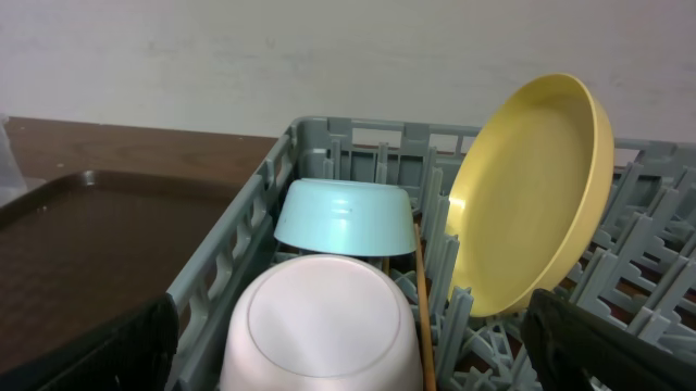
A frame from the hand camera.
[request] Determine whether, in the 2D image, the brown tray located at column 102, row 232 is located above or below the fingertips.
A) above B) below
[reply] A)
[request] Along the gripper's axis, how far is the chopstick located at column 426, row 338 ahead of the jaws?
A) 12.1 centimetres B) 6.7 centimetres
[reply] A)
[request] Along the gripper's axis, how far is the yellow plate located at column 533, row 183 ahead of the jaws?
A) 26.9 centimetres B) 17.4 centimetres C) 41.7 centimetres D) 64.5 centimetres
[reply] B)
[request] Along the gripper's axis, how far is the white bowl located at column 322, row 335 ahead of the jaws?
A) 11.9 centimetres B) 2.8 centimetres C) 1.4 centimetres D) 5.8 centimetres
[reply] D)
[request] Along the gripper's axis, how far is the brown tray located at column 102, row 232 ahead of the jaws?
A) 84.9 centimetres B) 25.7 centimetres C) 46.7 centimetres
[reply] B)
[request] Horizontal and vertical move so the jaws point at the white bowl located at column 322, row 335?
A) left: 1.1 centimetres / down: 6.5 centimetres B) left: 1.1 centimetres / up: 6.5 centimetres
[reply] A)
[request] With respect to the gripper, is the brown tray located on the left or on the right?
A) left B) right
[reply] A)
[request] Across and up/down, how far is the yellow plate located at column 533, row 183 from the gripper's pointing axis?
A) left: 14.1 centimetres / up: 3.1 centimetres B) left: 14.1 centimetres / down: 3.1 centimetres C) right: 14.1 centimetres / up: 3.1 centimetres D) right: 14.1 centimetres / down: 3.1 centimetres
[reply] D)
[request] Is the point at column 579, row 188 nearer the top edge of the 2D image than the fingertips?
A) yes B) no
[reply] A)
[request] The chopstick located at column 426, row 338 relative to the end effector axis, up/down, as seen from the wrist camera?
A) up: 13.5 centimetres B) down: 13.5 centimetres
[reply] B)
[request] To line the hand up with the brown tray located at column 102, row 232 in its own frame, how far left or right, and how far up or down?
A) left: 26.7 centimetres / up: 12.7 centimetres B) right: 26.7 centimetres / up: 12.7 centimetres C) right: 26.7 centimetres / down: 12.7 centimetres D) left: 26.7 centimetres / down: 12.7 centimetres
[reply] D)
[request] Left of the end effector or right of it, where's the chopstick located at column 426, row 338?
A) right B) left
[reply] A)
